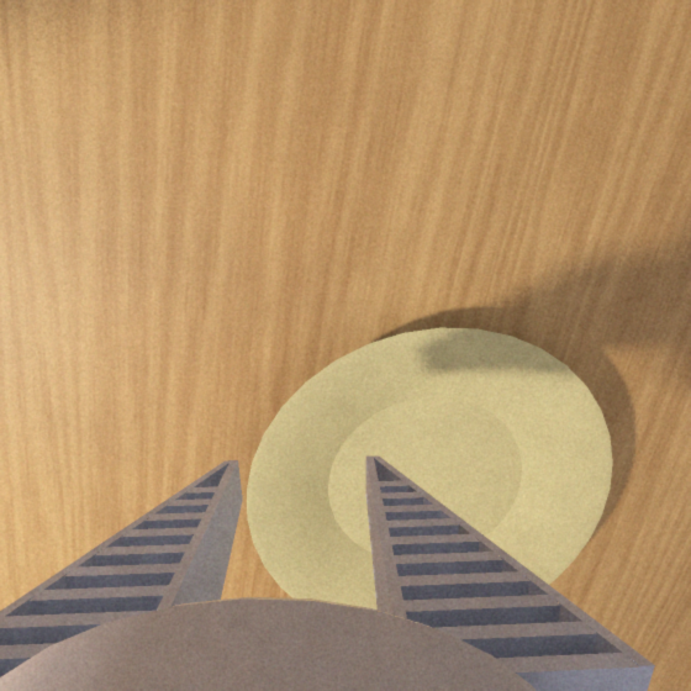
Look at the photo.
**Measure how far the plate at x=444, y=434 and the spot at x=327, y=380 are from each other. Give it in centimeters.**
About 6.7 cm

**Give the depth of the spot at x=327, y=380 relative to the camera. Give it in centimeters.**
About 18.4 cm

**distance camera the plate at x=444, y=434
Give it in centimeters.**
About 21.2 cm

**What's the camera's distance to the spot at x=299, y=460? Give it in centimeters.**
About 20.2 cm

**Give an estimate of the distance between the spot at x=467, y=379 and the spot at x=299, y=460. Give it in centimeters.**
About 8.3 cm

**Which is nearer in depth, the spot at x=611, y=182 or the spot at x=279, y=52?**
The spot at x=279, y=52

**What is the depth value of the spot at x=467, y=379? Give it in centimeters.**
About 19.6 cm

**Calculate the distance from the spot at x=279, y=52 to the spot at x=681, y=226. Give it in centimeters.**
About 17.8 cm

